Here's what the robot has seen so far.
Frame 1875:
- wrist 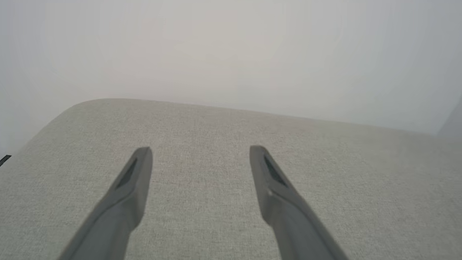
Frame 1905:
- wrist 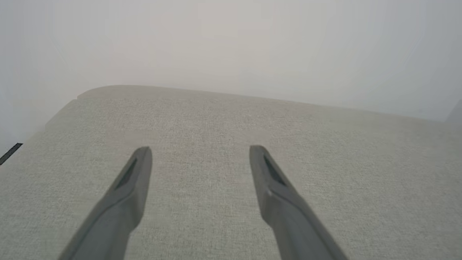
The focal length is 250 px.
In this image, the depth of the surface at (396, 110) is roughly 0.770 metres.
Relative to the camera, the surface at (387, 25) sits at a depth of 0.626 metres.
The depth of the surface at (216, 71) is 0.653 metres.
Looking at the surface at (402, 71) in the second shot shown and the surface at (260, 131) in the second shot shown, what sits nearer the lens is the surface at (260, 131) in the second shot shown.
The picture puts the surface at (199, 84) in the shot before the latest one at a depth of 0.645 metres.
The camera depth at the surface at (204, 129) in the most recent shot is 0.373 metres.
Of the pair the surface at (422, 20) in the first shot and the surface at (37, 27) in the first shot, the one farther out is the surface at (422, 20) in the first shot.
